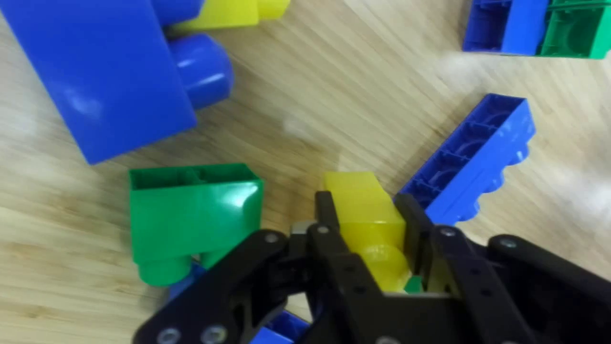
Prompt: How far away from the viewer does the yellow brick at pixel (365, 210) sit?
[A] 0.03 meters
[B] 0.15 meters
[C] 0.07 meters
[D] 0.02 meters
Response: [B]

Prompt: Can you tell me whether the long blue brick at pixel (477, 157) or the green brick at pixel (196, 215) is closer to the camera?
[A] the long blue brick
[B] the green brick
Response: [B]

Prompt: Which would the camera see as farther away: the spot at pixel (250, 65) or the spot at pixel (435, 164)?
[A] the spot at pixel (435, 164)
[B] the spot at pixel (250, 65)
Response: [A]

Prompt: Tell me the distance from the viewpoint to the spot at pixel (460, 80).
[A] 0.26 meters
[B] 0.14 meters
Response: [A]

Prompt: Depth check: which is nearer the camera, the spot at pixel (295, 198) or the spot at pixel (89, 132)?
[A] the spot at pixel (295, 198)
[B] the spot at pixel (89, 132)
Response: [B]

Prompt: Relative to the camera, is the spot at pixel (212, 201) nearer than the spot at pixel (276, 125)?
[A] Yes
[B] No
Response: [A]

